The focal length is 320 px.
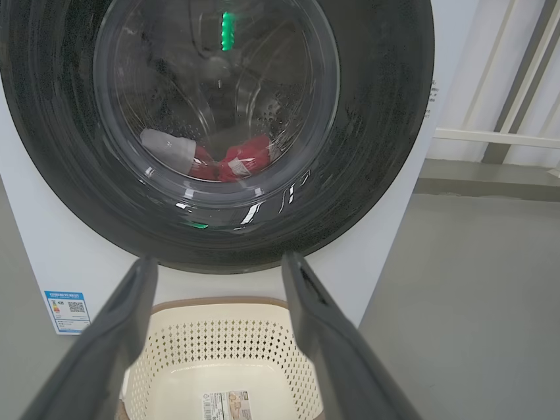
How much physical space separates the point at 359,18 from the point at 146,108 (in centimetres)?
29.1

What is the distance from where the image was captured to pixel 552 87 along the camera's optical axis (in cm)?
137.5

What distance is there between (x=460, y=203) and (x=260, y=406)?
112.1cm

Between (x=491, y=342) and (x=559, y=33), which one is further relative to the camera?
(x=559, y=33)

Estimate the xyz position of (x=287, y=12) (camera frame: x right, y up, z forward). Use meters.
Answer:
(0.008, 0.217, 0.352)

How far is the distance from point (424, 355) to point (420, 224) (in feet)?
1.82

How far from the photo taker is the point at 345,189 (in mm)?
425

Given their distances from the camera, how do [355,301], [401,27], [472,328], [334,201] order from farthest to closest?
1. [472,328]
2. [355,301]
3. [334,201]
4. [401,27]

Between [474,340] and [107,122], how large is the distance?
78.9 centimetres

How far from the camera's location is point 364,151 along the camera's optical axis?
40.6cm

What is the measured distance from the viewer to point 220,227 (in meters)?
0.43

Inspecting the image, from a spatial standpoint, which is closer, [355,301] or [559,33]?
[355,301]

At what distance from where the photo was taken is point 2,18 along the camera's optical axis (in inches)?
10.39

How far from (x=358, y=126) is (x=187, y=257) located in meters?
0.28

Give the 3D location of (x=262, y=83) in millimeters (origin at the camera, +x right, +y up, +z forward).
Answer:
(-24, 168, 429)

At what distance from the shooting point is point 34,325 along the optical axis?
0.55 m

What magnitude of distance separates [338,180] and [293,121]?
0.11 metres

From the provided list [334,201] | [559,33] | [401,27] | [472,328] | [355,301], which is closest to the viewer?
[401,27]

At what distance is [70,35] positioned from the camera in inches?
12.02

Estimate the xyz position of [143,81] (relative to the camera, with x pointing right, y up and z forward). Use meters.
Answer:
(-0.180, 0.170, 0.400)

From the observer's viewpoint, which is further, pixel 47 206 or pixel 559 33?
pixel 559 33

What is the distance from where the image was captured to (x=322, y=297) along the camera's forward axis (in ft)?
0.27

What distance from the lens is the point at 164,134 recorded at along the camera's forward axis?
471 mm
